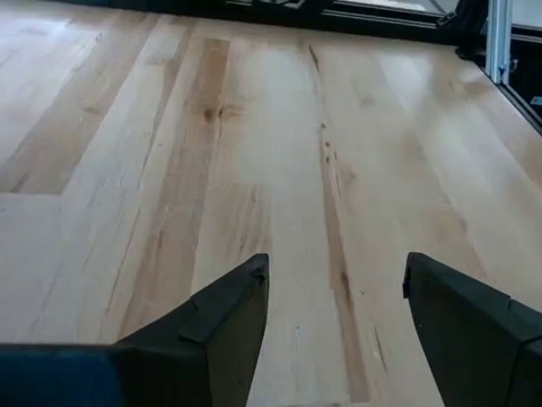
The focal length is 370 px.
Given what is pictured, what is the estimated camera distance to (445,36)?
0.49m

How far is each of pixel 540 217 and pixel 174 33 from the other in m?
0.41

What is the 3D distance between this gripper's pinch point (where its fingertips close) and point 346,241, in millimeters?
124

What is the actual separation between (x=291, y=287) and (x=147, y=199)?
0.11 metres

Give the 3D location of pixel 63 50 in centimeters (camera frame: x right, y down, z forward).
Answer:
(-20.1, -15.0, 38.0)

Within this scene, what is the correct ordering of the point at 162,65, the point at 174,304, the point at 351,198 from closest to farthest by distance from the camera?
the point at 174,304 < the point at 351,198 < the point at 162,65

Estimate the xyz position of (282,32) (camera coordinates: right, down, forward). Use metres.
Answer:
(0.016, -0.218, 0.468)

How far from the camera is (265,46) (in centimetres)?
42.9

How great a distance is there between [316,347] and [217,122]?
202 millimetres

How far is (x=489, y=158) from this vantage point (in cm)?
30.6

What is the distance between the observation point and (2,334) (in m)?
0.18

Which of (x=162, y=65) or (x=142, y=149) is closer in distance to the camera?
(x=142, y=149)

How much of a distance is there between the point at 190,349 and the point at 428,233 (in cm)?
21.8

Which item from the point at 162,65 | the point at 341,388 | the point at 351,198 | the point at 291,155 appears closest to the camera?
the point at 341,388

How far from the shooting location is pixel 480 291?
0.245 feet

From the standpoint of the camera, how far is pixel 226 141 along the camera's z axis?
29.4 cm

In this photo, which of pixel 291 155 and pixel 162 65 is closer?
pixel 291 155

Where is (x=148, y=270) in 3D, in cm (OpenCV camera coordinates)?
(-6.6, 3.7, 20.6)

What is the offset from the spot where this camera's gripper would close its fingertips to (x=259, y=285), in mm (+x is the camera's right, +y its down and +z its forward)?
(-24, -1, -21)

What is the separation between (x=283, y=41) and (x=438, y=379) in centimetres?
43.7

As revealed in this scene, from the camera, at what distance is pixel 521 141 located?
0.33 m

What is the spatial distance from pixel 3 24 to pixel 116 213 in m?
0.32

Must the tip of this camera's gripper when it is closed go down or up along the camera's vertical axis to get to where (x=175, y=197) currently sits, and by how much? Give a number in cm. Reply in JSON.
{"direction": "up", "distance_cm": 2.4}

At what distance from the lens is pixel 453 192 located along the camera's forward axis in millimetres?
270

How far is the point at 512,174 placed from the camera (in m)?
0.29

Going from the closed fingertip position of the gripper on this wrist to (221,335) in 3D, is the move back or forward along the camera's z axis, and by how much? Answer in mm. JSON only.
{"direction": "back", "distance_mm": 44}
